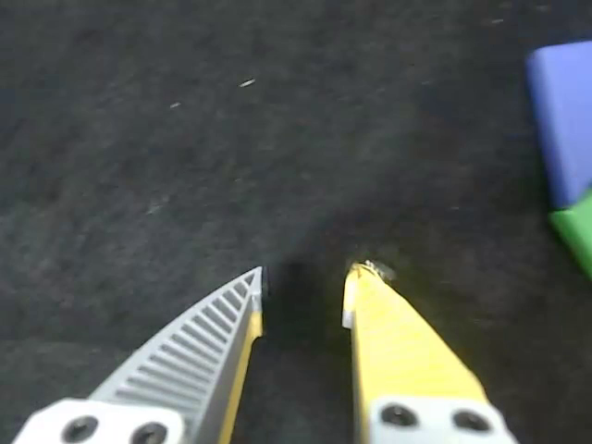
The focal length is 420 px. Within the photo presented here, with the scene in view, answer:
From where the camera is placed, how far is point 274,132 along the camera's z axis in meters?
0.133

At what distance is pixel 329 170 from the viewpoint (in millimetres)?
132

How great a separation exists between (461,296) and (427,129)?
5.3 centimetres

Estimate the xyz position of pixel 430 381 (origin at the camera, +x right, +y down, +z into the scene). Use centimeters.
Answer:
(2.9, 3.2, 8.3)

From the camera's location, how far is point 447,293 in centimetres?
13.2

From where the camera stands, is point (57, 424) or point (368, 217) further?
point (368, 217)

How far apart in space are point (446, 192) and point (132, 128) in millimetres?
101

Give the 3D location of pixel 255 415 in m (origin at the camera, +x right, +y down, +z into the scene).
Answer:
(-0.010, 0.064, 0.136)

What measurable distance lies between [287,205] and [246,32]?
5.6 cm

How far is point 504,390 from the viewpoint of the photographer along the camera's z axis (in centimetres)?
13.2

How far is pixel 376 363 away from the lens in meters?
0.089

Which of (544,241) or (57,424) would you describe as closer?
(57,424)

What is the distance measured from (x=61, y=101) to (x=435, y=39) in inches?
4.69

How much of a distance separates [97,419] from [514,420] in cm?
12.3

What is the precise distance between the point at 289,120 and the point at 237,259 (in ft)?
0.154

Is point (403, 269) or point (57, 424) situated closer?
point (57, 424)

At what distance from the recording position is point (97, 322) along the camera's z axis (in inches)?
5.40

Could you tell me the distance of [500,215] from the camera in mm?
130

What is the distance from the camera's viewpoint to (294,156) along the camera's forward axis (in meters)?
0.133

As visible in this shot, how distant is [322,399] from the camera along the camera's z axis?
13.5 cm

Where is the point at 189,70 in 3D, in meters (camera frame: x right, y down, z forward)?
(-0.031, -0.046, 0.133)

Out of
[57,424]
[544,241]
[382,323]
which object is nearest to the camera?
[57,424]

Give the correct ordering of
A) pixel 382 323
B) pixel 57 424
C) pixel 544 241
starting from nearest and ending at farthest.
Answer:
pixel 57 424 → pixel 382 323 → pixel 544 241
